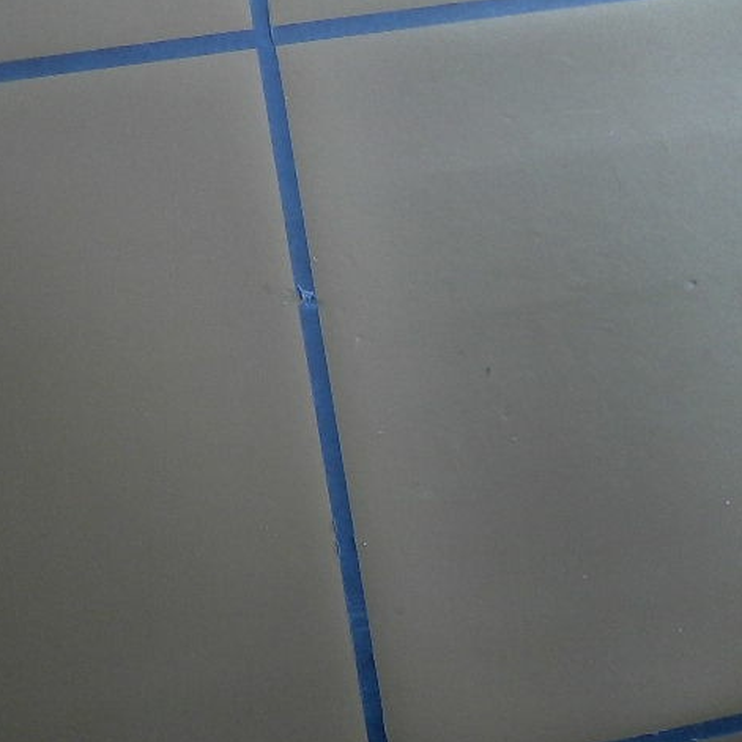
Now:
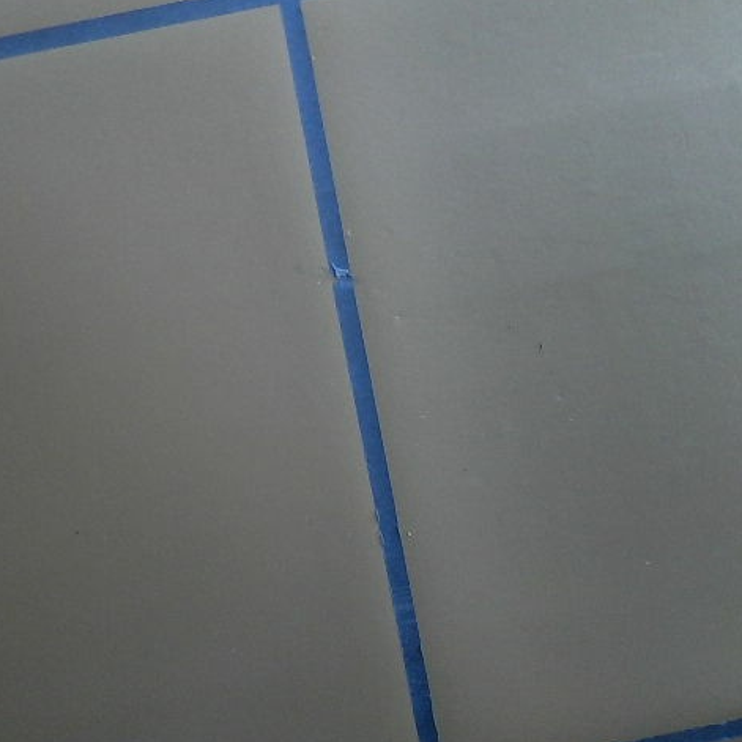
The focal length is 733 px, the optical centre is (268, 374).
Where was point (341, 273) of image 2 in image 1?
[306, 295]
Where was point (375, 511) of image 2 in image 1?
[333, 521]
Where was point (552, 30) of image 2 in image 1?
[502, 85]
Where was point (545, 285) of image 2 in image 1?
[493, 314]
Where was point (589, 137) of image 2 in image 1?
[534, 182]
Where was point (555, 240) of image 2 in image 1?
[502, 273]
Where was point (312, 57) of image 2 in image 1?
[286, 97]
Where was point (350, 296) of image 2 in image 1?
[314, 317]
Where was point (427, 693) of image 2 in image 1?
[378, 701]
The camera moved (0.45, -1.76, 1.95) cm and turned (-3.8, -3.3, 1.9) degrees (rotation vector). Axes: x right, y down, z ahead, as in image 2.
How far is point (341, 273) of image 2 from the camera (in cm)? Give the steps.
Same point in image 1: (306, 295)
Lens distortion: small
With the camera's turn undone = (306, 295) rotated by (3.8, 3.3, -1.9) degrees = (346, 243)
Shift in y = 243 - 273 = -30 px
Pixels from centre = 243 - 374 = -131 px
Depth = (focal length * move down - pixels from centre * move ahead) / shift = (733 * (-1.76) - (-131) * 1.95) / (-30) = (-1290.08 - (-255.45)) / (-30) = -1034.63 / (-30) = 34.5 cm
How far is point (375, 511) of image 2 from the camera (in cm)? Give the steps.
Same point in image 1: (333, 521)
Lens distortion: small
With the camera's turn undone = (333, 521) rotated by (3.8, 3.3, -1.9) degrees = (379, 469)
Shift in y = 469 - 511 = -42 px
Pixels from centre = 469 - 374 = 95 px
Depth = (focal length * move down - pixels from centre * move ahead) / shift = (733 * (-1.76) - 95 * 1.95) / (-42) = (-1290.08 - 185.25) / (-42) = -1475.33 / (-42) = 35.1 cm
